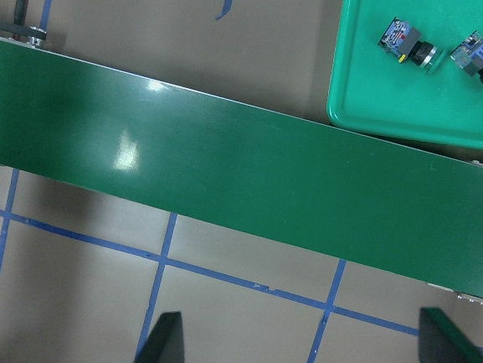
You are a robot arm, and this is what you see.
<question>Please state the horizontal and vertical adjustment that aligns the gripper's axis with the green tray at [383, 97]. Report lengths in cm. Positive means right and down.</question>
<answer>(13.7, -12.3)</answer>
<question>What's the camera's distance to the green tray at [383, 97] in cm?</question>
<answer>51.2</answer>
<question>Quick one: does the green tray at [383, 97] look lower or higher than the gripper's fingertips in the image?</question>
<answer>higher</answer>
